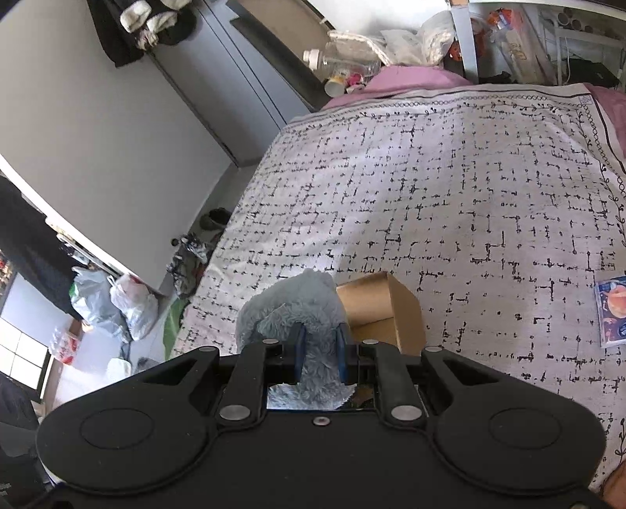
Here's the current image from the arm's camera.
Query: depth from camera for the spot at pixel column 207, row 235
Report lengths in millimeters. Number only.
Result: 1419
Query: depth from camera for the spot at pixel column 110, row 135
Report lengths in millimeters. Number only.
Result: 1005
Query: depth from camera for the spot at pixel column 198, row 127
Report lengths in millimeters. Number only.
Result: 1447
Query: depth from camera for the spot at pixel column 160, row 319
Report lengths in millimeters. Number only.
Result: 1272
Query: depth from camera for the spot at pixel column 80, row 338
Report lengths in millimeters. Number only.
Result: 1618
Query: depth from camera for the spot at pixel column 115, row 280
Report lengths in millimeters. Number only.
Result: 1178
